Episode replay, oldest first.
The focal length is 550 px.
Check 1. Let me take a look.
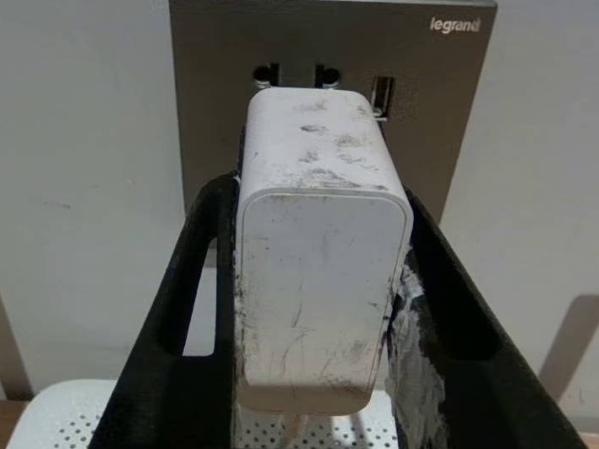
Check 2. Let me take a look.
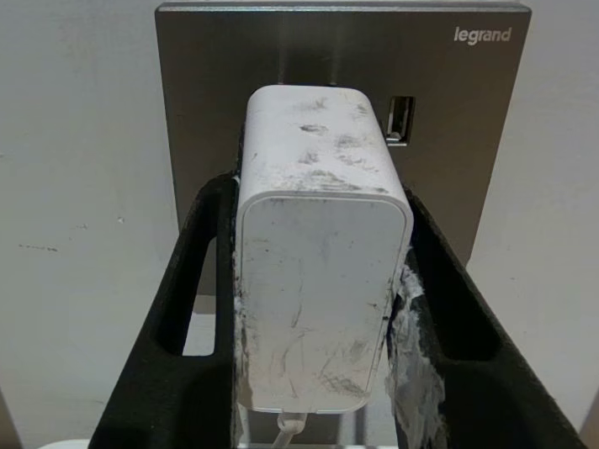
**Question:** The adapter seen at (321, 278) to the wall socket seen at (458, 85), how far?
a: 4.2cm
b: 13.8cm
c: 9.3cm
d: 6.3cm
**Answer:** d: 6.3cm

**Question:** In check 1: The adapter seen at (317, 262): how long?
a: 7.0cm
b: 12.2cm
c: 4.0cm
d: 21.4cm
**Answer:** a: 7.0cm

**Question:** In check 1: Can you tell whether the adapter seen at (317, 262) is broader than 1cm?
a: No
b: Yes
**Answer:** b: Yes

